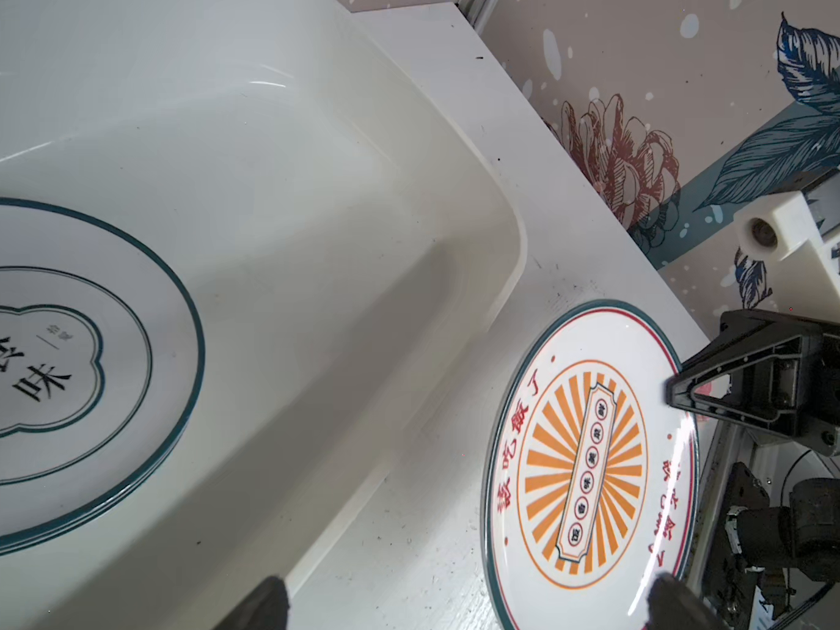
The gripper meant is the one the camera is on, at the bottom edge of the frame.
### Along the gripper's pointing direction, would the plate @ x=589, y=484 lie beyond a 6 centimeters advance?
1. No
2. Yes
2

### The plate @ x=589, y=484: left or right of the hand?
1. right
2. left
1

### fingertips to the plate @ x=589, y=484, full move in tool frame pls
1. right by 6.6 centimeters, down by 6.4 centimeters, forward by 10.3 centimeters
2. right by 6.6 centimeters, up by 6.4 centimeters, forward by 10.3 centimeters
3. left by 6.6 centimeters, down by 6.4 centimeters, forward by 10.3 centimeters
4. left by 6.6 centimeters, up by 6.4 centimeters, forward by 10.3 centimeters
1

